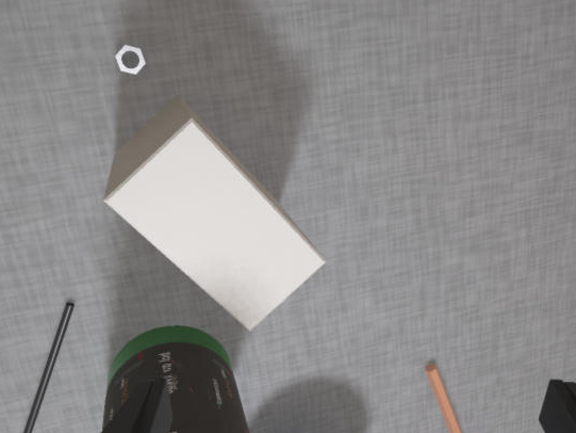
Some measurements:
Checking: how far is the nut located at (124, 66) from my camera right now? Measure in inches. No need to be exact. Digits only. 8
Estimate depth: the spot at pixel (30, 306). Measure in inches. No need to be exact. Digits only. 9
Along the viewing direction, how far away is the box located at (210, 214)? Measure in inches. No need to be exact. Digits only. 7
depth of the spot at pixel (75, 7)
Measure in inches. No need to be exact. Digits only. 8
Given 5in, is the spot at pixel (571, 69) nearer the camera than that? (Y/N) N.
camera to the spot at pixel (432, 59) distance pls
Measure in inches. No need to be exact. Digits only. 10
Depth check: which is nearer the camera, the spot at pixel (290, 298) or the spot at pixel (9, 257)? spot at pixel (9, 257)
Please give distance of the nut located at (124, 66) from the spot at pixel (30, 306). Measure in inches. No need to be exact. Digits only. 4
